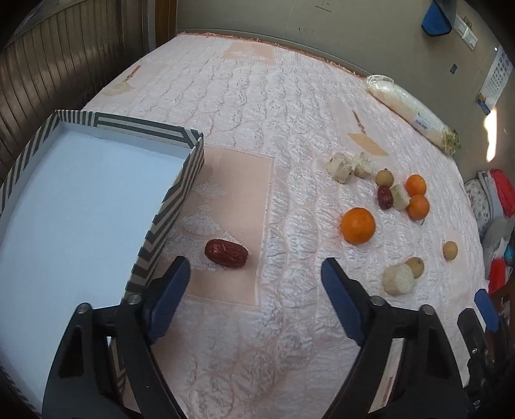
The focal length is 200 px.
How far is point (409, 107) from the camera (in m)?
0.298
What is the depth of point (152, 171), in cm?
15.5
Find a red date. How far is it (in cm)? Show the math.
Location: (226, 253)
Edge pixels: (204, 247), (247, 259)
Apparent size = sqrt((247 - 204)**2 + (259 - 247)**2) = 45 px
Real size ~ 2.9 cm
Distance from the camera = focal length * real size / apparent size = 200 * 2.9 / 45 = 12.9 cm
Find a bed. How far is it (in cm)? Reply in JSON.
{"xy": [258, 113], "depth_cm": 21.7}
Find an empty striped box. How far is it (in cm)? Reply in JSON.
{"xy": [173, 190], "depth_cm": 11.6}
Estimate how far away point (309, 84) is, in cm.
28.9
